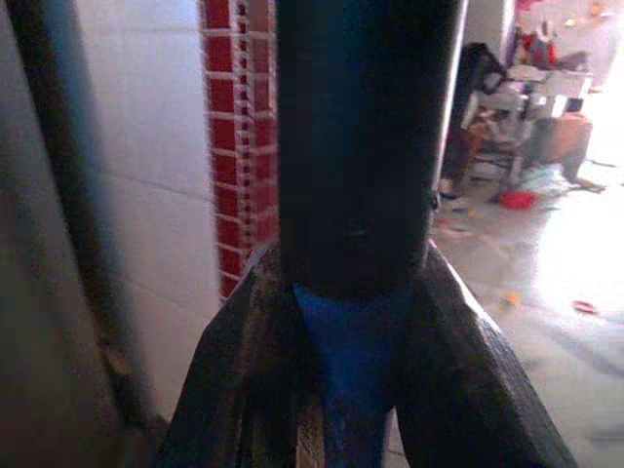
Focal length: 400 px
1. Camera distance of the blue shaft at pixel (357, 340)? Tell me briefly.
Around 0.067 meters.
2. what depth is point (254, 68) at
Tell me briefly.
It's 0.514 meters away.
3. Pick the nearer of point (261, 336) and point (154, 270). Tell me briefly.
Point (261, 336), I think.
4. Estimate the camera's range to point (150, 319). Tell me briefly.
Its depth is about 0.842 meters.
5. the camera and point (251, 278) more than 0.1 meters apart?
No.
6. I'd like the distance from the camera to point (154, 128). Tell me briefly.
0.626 meters, roughly.
